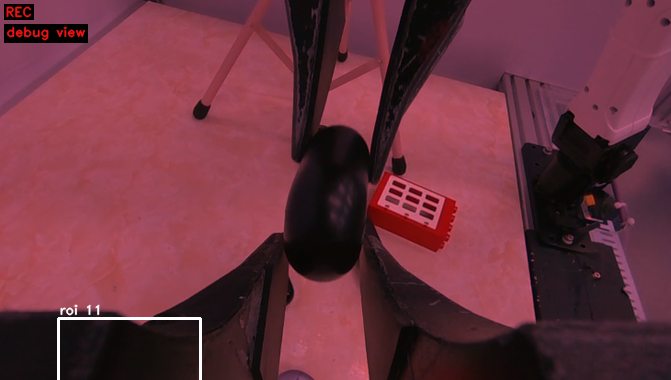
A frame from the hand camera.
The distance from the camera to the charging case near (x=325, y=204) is 12.3 centimeters.
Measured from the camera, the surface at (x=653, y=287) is 50.0 centimeters away.
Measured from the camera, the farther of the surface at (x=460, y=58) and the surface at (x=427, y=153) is the surface at (x=460, y=58).
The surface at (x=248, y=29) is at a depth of 48.6 centimeters.
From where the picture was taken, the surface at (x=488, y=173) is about 59.5 centimeters away.
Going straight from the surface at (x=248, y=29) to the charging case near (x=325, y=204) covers 42.9 centimeters.
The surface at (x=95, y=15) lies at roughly 67.1 centimeters from the camera.
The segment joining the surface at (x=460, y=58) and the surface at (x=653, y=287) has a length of 49.7 centimeters.
